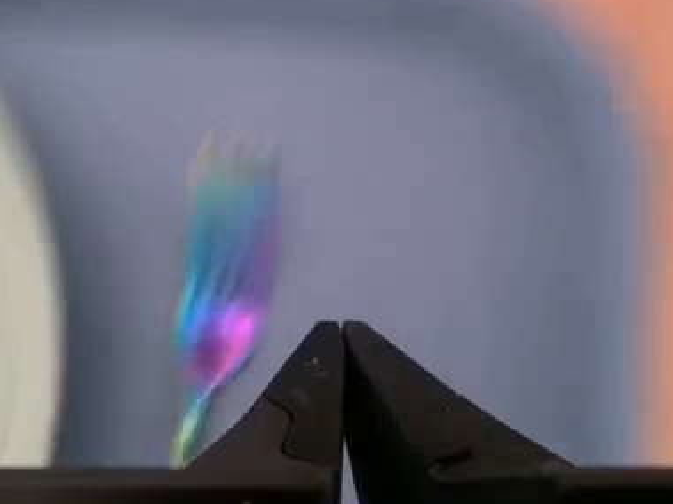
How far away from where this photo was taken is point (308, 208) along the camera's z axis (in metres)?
0.18

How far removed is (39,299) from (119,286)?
30 millimetres

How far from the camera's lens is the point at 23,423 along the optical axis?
5.36 inches

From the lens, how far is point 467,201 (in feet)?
0.58

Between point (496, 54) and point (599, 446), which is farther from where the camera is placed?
point (496, 54)

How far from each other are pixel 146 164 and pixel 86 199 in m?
0.02

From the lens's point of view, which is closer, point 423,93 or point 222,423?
point 222,423

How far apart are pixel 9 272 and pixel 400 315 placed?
4.46 inches

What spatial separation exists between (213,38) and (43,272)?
97mm

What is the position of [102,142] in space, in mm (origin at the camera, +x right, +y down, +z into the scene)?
(-77, -36, 182)

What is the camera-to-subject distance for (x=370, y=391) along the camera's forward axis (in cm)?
8.0

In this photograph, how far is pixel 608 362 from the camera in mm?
165

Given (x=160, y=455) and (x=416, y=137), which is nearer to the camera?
(x=160, y=455)

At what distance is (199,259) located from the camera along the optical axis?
173 millimetres

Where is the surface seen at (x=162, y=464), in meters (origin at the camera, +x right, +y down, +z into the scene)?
(-0.050, 0.061, 0.159)

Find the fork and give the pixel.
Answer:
(224, 295)

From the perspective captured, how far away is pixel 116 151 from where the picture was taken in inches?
7.14

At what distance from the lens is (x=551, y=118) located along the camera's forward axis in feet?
0.59
